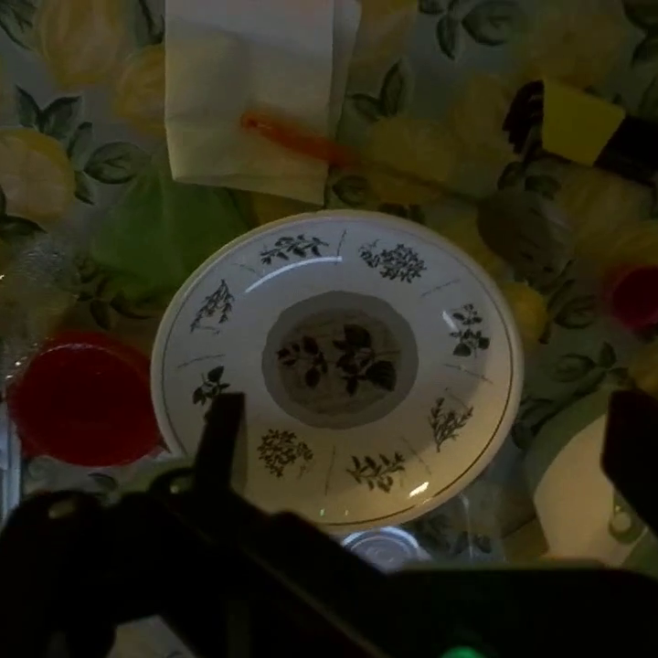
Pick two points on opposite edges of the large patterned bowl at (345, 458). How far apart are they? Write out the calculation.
True size ≈ 32.4 cm
Edges: (192, 274), (493, 459)
Apparent size = sqrt((493 - 192)^2 + (459 - 274)^2) = 353 px
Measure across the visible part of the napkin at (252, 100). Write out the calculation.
True size ≈ 13.6 cm
Edges: (166, 98), (336, 102)
Apparent size = sqrt((336 - 166)^2 + (102 - 98)^2) = 170 px
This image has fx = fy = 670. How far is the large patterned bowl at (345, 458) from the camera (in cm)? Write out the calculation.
Distance from the camera = focal length * true size / apparent size = 670 * 32.4 / 353 = 61.5 cm
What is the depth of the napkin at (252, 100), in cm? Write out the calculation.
Distance from the camera = focal length * true size / apparent size = 670 * 13.6 / 170 = 53.6 cm
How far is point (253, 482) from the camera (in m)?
0.659
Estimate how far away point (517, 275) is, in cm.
61.4
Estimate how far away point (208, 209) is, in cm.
58.3
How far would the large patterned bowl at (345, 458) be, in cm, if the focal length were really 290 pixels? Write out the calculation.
Distance from the camera = focal length * true size / apparent size = 290 * 32.4 / 353 = 26.6 cm
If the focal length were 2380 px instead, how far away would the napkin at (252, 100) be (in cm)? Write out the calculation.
Distance from the camera = focal length * true size / apparent size = 2380 * 13.6 / 170 = 190.4 cm
